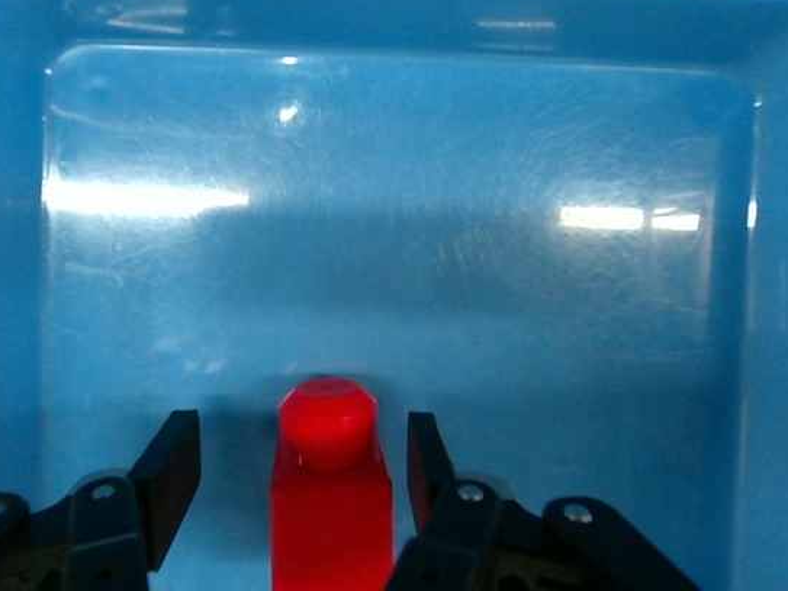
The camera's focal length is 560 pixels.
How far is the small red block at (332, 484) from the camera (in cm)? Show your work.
Real span ≈ 3.0 cm
Edge pixels: (270, 484), (391, 484)
Apparent span = 391 − 270 = 121 px
Depth = focal length × real span / apparent span = 560 × 3.0 / 121 = 13.9 cm
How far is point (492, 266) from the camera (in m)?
0.170
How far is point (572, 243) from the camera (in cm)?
17.1
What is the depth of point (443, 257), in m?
0.169
